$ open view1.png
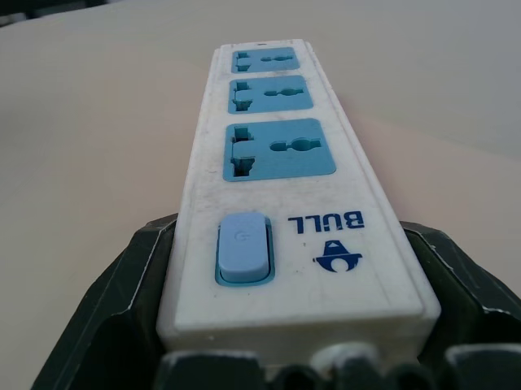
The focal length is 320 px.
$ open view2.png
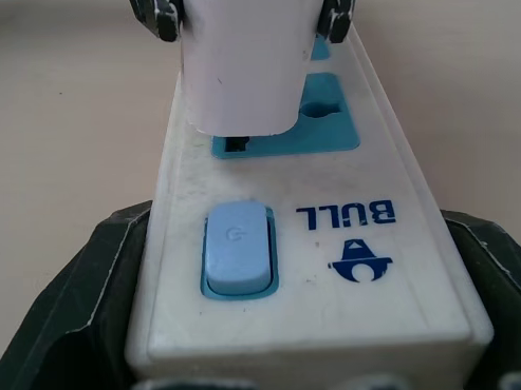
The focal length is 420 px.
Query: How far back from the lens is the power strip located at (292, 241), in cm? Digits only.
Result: 7.6
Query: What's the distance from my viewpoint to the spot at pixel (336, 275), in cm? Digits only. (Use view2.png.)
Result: 7.1
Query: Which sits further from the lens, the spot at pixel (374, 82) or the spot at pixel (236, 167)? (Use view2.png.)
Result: spot at pixel (374, 82)
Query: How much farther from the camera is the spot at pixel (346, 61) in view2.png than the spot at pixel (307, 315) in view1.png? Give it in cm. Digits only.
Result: 6.1
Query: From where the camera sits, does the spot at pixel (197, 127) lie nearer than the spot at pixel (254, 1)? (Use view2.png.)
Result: no
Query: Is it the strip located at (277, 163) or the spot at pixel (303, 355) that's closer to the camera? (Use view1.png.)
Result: spot at pixel (303, 355)
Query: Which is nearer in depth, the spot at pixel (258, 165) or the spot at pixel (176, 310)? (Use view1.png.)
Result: spot at pixel (176, 310)
